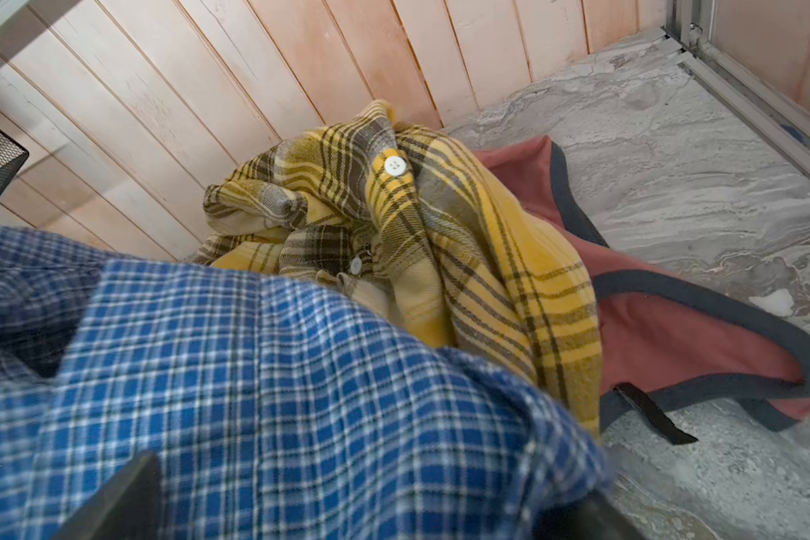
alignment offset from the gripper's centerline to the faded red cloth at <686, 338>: Right: 23.5 cm / down: 10.3 cm.
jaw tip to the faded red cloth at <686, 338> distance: 30.3 cm.
